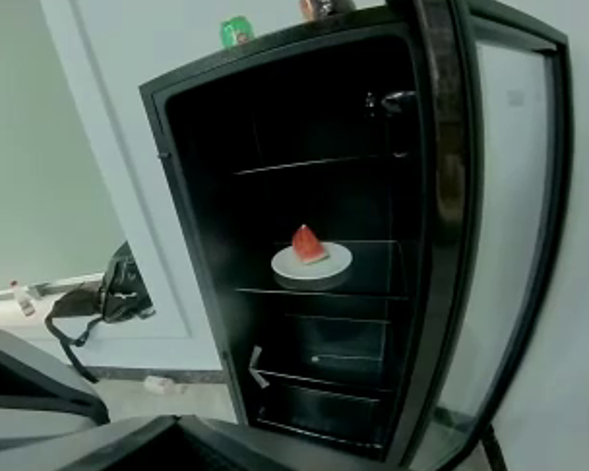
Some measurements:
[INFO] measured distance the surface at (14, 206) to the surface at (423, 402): 1.515 metres
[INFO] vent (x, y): Not in the image
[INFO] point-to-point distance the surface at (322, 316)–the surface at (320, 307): 0.027 metres
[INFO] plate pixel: (310, 262)
